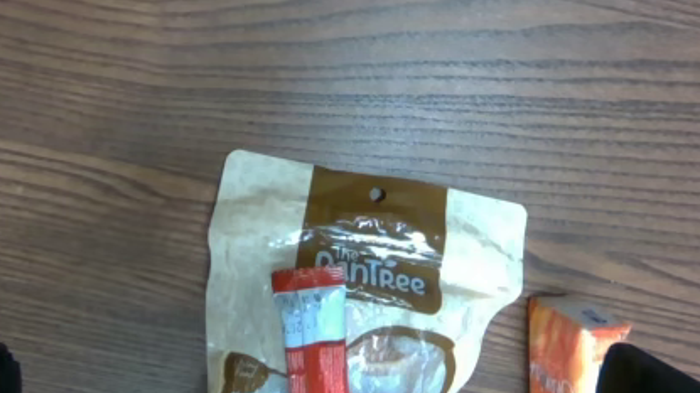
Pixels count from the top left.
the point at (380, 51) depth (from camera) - 10.9 inches
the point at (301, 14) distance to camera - 10.7 inches
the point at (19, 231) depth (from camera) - 10.4 inches
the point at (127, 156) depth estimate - 10.5 inches
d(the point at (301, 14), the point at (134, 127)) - 4.0 inches
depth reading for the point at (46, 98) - 10.2 inches
